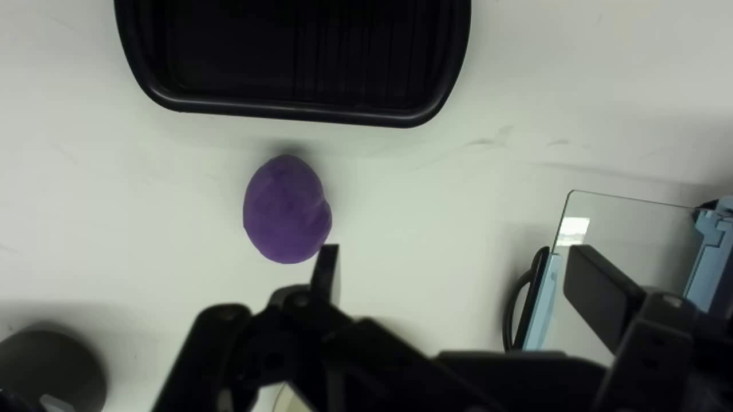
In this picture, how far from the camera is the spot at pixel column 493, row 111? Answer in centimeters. Roughly 36.1 cm.
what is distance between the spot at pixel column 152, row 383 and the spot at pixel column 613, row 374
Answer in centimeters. ~44.0 cm
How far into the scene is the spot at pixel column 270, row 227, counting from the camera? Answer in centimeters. Its depth is about 31.2 cm.
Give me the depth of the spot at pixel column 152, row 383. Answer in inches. It's about 16.1 in away.
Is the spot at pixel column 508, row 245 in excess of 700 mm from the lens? No
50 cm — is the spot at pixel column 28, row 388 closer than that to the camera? Yes
